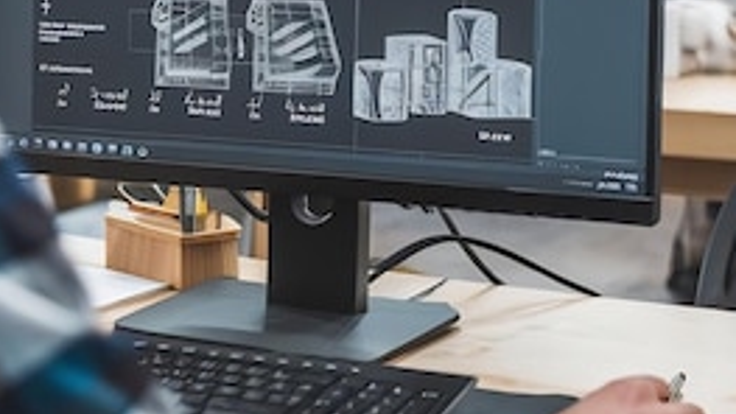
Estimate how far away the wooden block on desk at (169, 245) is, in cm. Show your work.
Edge pixels: (104, 245), (238, 255)
True size ~ 12.2 cm
Size in the image = sqrt((238 - 104)**2 + (255 - 245)**2) = 134 px
Focal length ~ 1760 px
Depth = focal length * true size / size in the image = 1760 * 12.2 / 134 = 160.2 cm
